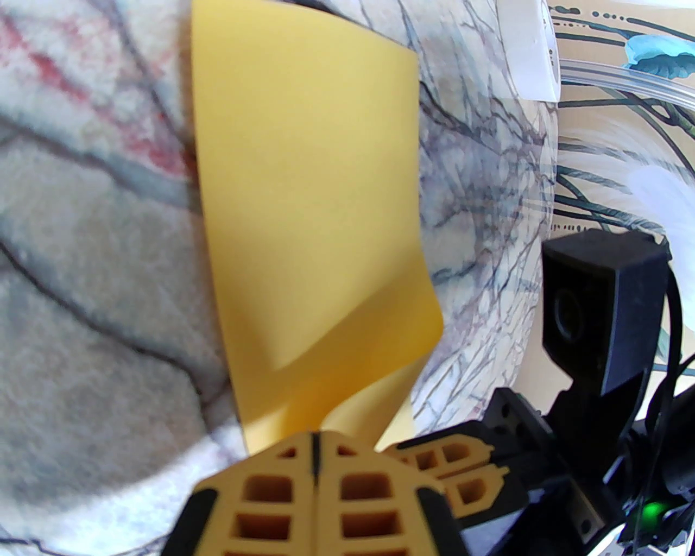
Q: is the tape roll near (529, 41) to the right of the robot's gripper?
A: Yes.
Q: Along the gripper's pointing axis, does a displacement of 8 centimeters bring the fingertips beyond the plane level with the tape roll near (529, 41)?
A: No.
